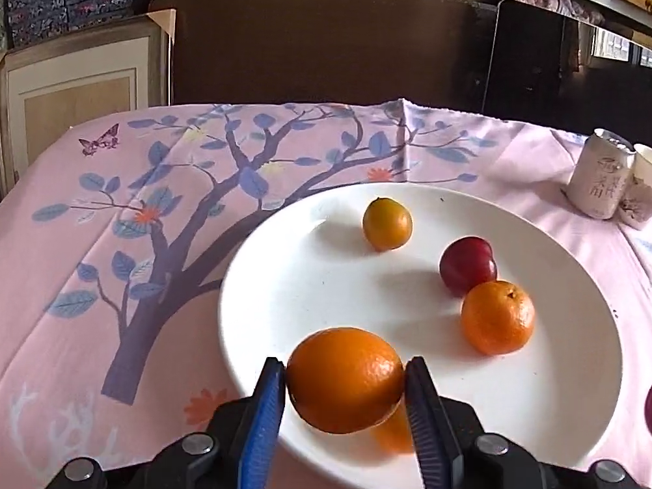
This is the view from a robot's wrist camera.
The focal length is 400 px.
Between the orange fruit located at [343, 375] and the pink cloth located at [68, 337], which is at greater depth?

It would be the pink cloth.

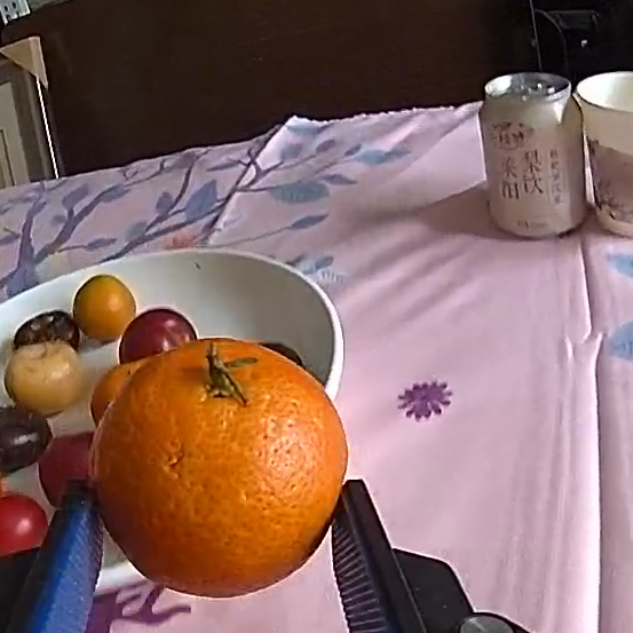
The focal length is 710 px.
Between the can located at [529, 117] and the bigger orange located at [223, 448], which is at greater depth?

It would be the can.

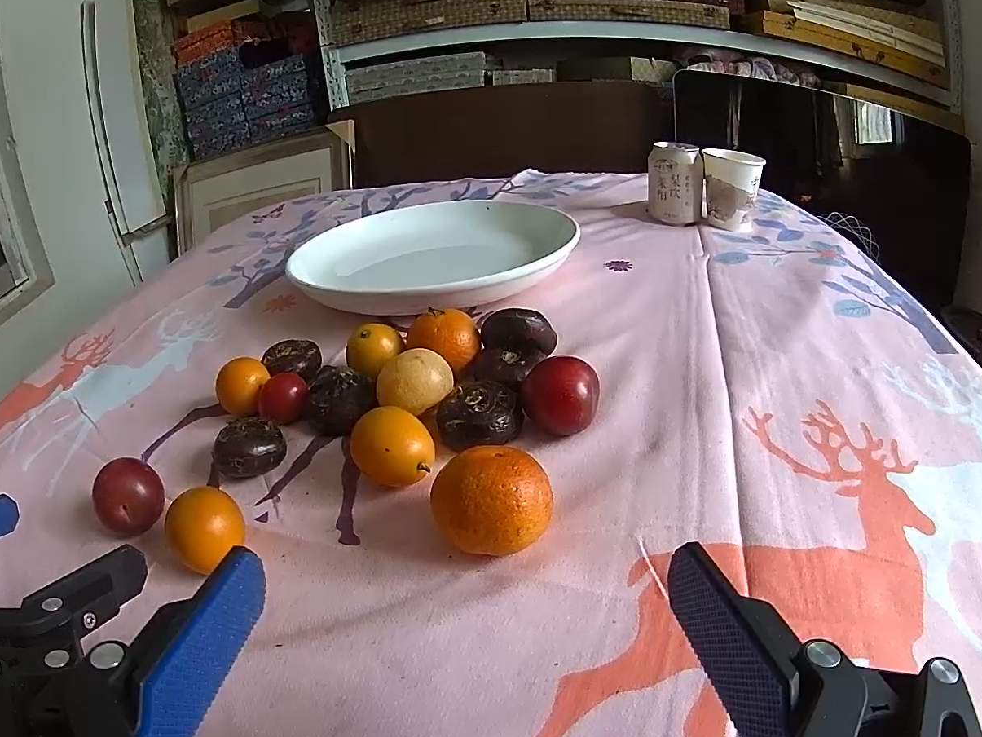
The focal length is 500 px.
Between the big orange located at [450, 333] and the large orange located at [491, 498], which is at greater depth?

It would be the big orange.

